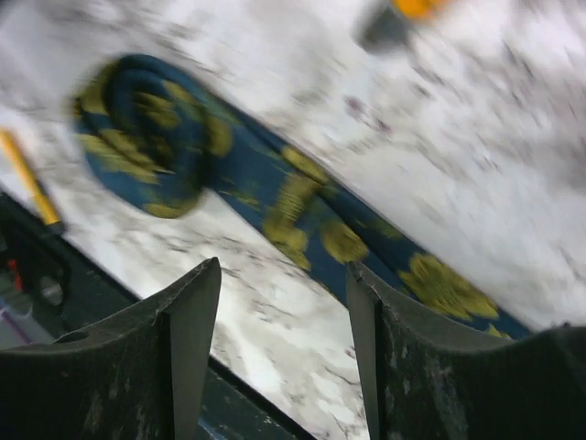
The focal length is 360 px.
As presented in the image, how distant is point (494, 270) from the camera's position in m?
0.164

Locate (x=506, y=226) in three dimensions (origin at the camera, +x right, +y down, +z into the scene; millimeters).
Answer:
(93, 2, 157)

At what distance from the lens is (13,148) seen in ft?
0.975

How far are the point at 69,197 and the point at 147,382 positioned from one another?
273 mm

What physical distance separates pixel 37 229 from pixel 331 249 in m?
0.299

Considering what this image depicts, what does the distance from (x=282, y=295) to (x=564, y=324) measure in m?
0.145

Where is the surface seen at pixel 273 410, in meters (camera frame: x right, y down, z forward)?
(-0.017, 0.140, 0.267)

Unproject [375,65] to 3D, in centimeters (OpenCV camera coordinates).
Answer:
(3.6, -7.0, 16.0)

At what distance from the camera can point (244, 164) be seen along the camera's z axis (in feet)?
0.647

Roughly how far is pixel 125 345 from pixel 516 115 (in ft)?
0.515

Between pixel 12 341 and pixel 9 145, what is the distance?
0.270m

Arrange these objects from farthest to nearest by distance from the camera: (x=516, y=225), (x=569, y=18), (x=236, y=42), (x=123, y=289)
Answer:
(x=123, y=289)
(x=236, y=42)
(x=516, y=225)
(x=569, y=18)

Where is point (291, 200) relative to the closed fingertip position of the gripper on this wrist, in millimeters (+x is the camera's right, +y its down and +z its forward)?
(4, -31, 42)

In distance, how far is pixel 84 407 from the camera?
57mm

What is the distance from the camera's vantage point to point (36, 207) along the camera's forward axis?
1.054ft

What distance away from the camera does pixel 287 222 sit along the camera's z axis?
197mm

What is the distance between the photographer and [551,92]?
0.444ft

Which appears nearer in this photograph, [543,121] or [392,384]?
[392,384]

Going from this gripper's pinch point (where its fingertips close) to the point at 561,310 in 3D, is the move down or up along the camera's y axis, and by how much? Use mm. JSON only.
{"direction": "down", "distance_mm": 19}

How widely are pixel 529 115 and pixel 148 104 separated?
0.184 metres

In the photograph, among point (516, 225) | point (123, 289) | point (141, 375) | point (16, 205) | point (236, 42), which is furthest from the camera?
point (16, 205)

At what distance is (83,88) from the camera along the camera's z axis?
7.37 inches

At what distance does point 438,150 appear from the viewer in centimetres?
16.0

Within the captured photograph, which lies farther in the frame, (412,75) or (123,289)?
(123,289)

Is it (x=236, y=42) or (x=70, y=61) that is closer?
(x=236, y=42)

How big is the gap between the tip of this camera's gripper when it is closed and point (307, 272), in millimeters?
59

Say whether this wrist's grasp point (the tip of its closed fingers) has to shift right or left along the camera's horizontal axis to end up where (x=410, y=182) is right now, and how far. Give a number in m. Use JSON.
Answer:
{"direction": "right", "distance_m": 0.060}
